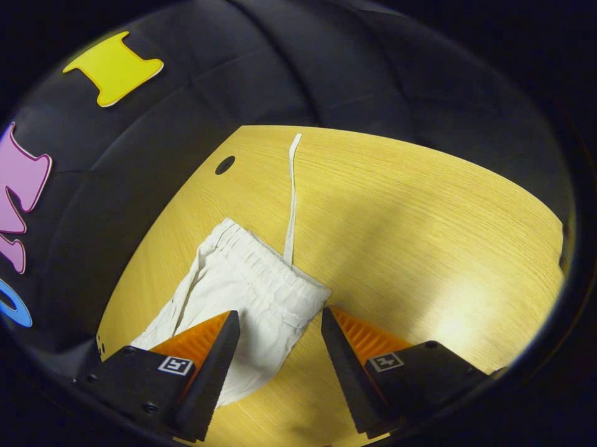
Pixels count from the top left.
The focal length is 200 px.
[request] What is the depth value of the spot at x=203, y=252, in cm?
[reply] about 21.2 centimetres
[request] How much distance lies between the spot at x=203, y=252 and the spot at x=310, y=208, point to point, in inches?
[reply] about 5.3 inches
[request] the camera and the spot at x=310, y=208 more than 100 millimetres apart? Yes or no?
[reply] yes
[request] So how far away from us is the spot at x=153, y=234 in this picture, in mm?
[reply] about 379 millimetres
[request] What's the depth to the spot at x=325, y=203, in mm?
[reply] about 196 millimetres
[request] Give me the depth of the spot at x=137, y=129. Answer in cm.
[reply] about 26.6 centimetres
